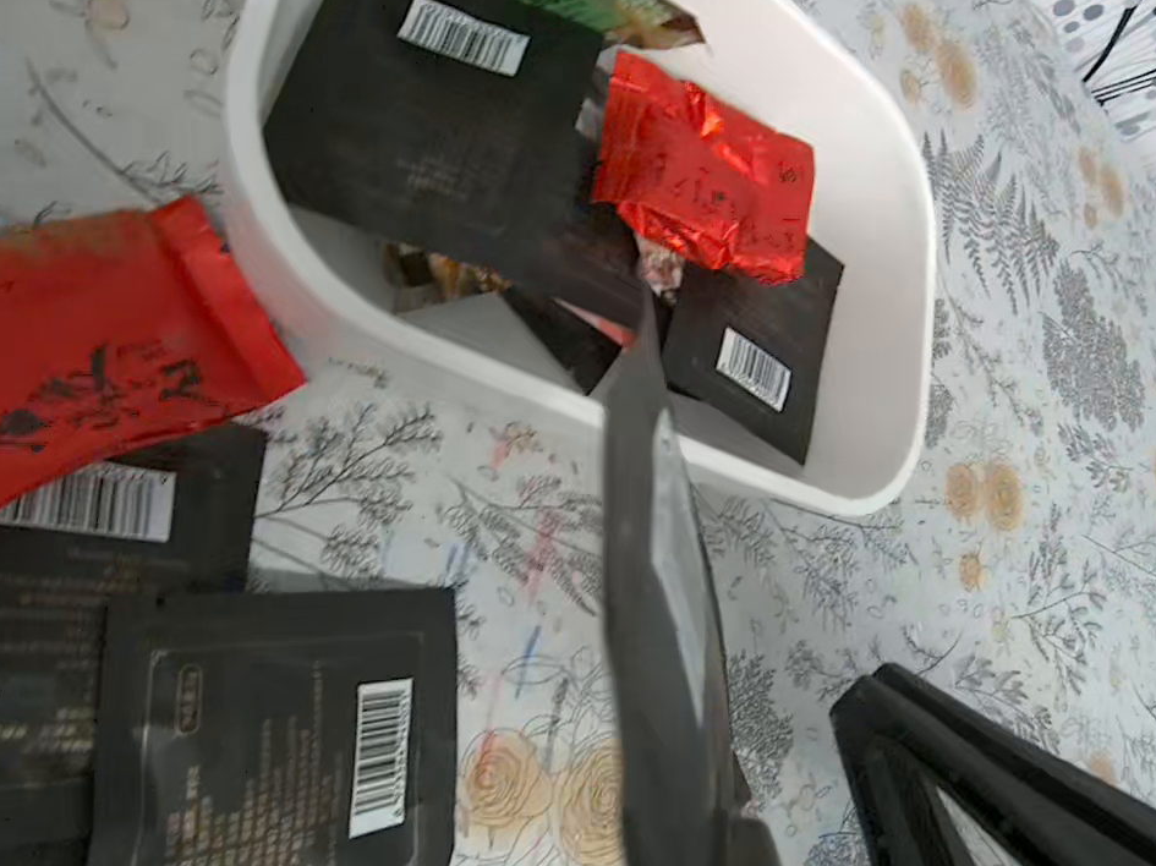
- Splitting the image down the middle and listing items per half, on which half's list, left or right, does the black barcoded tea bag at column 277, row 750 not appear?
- Right
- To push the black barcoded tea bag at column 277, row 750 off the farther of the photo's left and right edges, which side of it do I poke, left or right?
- Left
